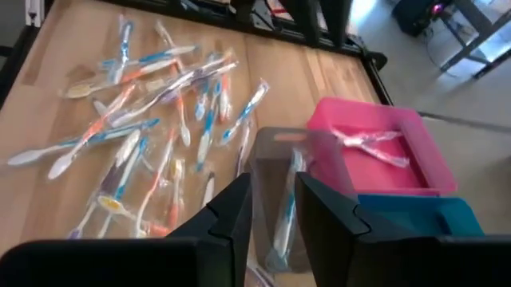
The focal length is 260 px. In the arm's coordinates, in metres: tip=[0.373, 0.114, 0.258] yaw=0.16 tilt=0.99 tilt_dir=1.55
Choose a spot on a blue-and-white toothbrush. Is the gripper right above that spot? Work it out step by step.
Blue-and-white toothbrush: pixel (27, 156)
Going straight down, the gripper lands at: (206, 274)
Gap right in the image ≈ -0.237 m
Gap up in the image ≈ 0.118 m
Image right, in the arm's axes = (cos(yaw), sin(yaw)) = (cos(0.16), sin(0.16)) = (0.987, 0.159)
Image up, in the arm's axes = (-sin(yaw), cos(yaw)) = (-0.159, 0.987)
Move = gap right * image right + gap up * image up = -0.237 * (0.987, 0.159) + 0.118 * (-0.159, 0.987) = (-0.253, 0.079) m
New position = tip + move = (0.373, 0.114) + (-0.253, 0.079) = (0.120, 0.193) m
Distance to move = sqrt((-0.253)^2 + 0.079^2) = 0.265 m
Lined up (within 0.02 m)? 0.265 >= 0.02, so no
